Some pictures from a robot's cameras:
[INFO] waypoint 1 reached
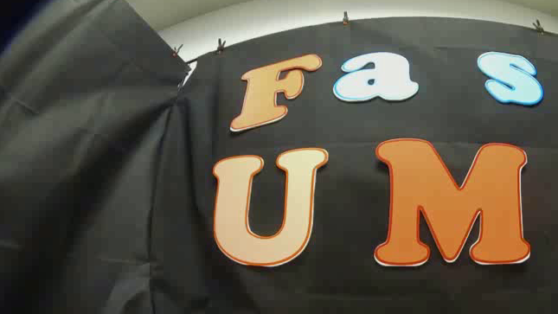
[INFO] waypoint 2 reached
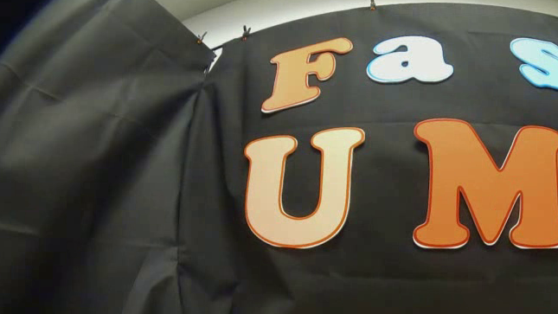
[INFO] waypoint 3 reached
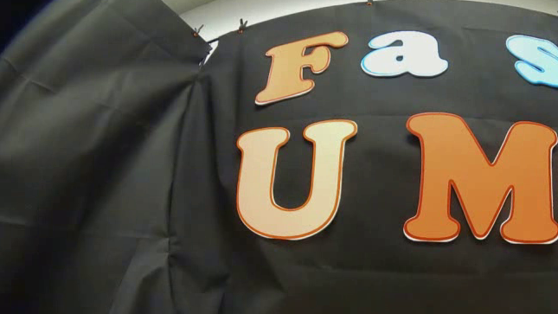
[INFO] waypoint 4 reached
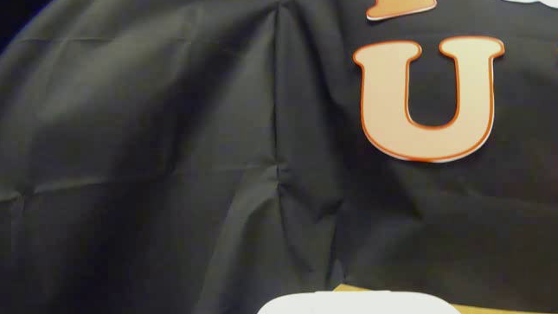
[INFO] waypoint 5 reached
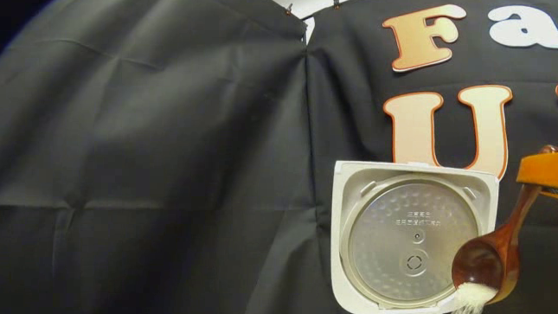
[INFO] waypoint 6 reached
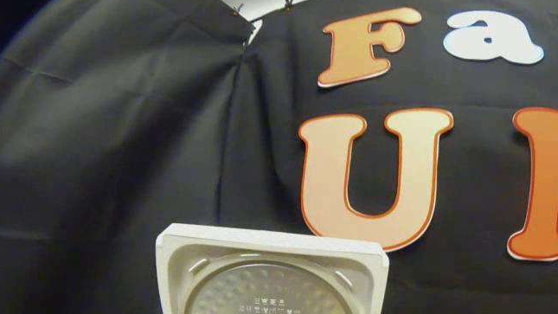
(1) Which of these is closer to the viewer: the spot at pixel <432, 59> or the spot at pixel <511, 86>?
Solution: The spot at pixel <432, 59> and the spot at pixel <511, 86> differ in depth, and the closer of them is the spot at pixel <511, 86>.
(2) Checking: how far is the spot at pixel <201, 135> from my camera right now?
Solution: The spot at pixel <201, 135> has a depth from the camera of 80.9 cm.
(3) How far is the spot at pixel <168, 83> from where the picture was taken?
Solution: Along the camera's viewing axis, the spot at pixel <168, 83> is 75.1 cm out.
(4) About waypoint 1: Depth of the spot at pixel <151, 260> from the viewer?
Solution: The spot at pixel <151, 260> lies at roughly 76.8 cm from the camera.
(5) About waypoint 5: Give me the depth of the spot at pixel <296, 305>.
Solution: The spot at pixel <296, 305> appears at a camera distance of 66.1 cm.
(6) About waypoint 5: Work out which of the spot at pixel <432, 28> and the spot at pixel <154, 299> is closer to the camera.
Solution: Weighing the spot at pixel <432, 28> against the spot at pixel <154, 299> for camera distance, the nearer is the spot at pixel <154, 299>.
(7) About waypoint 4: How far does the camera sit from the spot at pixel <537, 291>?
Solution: From where the picture was taken, the spot at pixel <537, 291> is about 33.8 cm away.
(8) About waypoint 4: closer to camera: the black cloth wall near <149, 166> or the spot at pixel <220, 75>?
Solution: Between the black cloth wall near <149, 166> and the spot at pixel <220, 75>, the one more in the foreground is the black cloth wall near <149, 166>.
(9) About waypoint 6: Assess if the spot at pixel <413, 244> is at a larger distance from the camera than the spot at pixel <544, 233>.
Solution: yes
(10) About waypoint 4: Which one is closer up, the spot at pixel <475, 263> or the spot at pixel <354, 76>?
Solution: Looking at the spot at pixel <475, 263> and the spot at pixel <354, 76>, what sits nearer the lens is the spot at pixel <475, 263>.
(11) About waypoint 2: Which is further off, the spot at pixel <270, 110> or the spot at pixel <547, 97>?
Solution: Between the spot at pixel <270, 110> and the spot at pixel <547, 97>, the object deeper in the scene is the spot at pixel <270, 110>.
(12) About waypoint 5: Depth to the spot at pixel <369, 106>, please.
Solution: The distance between the lens and the spot at pixel <369, 106> is 83.1 cm.
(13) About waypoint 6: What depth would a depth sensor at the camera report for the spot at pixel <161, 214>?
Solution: The depth of the spot at pixel <161, 214> is 65.7 cm.
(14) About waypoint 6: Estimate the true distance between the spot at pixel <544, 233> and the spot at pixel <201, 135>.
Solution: The 3D distance between the spot at pixel <544, 233> and the spot at pixel <201, 135> comes to 87.3 cm.
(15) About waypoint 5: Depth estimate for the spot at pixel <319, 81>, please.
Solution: Relative to the camera, the spot at pixel <319, 81> sits at a depth of 99.3 cm.
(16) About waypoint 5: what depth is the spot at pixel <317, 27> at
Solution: The z-distance from the camera to the spot at pixel <317, 27> is 115.7 cm.
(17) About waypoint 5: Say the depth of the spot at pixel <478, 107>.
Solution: The distance between the lens and the spot at pixel <478, 107> is 54.3 cm.
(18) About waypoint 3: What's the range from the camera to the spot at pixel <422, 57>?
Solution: From the lens, the spot at pixel <422, 57> is about 65.7 cm away.
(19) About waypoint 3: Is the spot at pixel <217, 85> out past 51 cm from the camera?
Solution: yes
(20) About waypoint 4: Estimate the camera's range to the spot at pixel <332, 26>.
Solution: The range from the camera to the spot at pixel <332, 26> is 74.6 cm.
